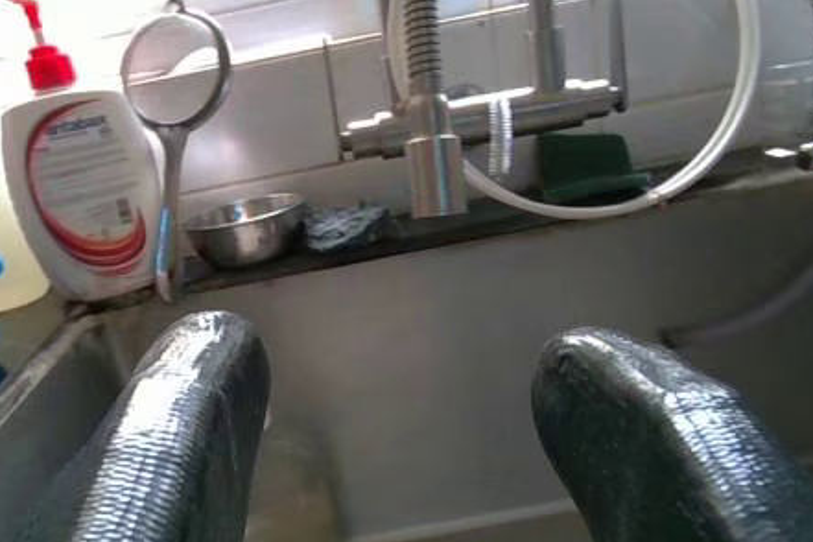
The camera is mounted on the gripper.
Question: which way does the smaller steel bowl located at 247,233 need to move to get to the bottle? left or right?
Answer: Left

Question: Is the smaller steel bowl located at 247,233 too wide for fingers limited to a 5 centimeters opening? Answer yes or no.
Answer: Yes

